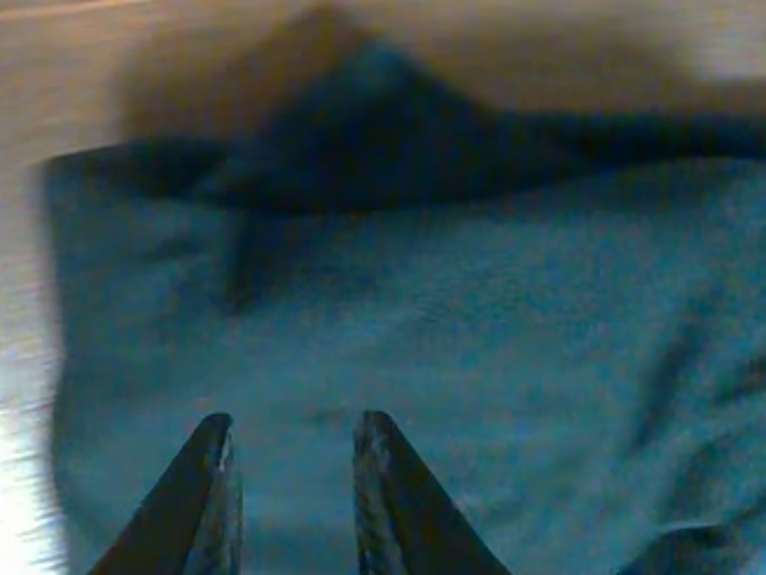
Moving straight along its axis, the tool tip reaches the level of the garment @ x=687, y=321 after 4.0 centimeters.
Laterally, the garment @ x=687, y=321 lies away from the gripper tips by 7.0 centimeters to the right.
